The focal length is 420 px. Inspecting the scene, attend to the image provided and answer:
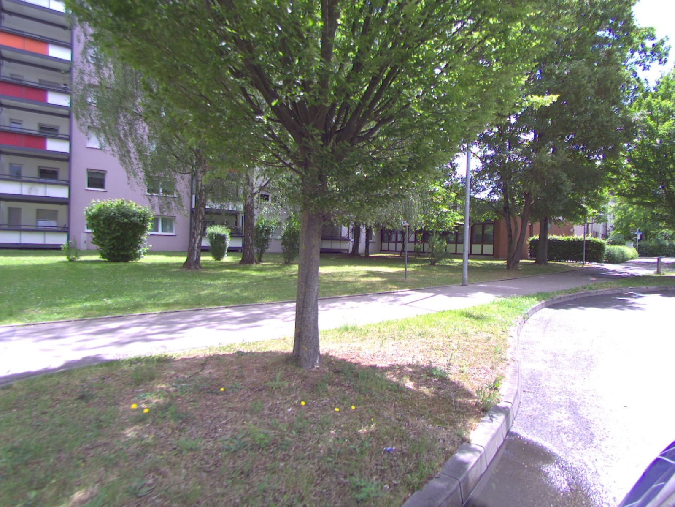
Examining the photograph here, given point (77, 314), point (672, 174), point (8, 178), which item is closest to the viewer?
point (77, 314)

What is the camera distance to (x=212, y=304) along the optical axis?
29.0 ft

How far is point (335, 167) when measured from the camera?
3.56 metres

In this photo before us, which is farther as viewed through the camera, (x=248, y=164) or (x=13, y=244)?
(x=13, y=244)

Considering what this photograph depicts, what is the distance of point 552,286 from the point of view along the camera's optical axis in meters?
13.9

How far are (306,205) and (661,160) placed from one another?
19105 millimetres

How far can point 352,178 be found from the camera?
3.99 meters

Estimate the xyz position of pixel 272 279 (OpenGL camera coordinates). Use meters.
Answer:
(-2.03, -0.78, -13.02)

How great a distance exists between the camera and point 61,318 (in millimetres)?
7038

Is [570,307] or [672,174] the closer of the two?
[570,307]

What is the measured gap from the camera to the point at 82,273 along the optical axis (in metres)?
13.6

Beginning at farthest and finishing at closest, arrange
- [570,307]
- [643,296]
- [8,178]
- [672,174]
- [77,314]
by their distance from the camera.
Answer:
[8,178] → [672,174] → [643,296] → [570,307] → [77,314]

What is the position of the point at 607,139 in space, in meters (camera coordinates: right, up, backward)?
(10.28, 4.18, -15.96)

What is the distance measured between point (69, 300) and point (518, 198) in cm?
1893

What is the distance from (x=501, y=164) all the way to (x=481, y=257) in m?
14.3

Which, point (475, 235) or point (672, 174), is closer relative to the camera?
point (672, 174)

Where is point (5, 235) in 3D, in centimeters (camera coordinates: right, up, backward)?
(-1949, 101, -2442)

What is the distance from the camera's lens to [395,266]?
21.3m

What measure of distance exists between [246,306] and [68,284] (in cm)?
572

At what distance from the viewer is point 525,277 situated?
1644cm

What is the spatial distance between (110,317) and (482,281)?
37.7ft

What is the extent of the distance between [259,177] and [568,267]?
884 inches

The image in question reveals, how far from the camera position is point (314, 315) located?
7984 mm
